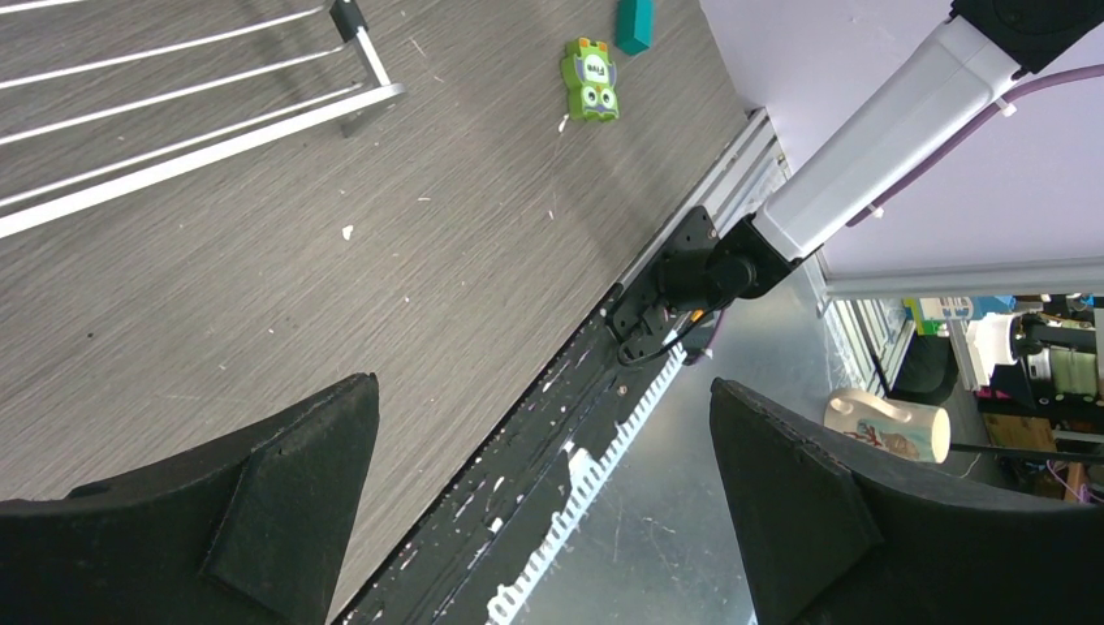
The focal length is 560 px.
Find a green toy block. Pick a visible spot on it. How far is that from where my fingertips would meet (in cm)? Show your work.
Where the fingertips would meet: pixel (542, 383), depth: about 14.9 cm
Green toy block: pixel (587, 70), depth: about 51.0 cm
Ahead = object depth - fingertip depth = 51.0 - 14.9 = 36.1 cm
Right of the fingertips: about 3.5 cm
Down from the fingertips: about -24.1 cm
Distance = sqrt(ahead^2 + right^2 + down^2) = sqrt(36.1^2 + 3.5^2 + (-24.1)^2) = 43.5 cm
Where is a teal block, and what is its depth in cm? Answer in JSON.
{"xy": [630, 44], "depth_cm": 55.9}
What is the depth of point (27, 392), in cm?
28.1
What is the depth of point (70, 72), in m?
0.27
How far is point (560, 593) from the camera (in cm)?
50.5
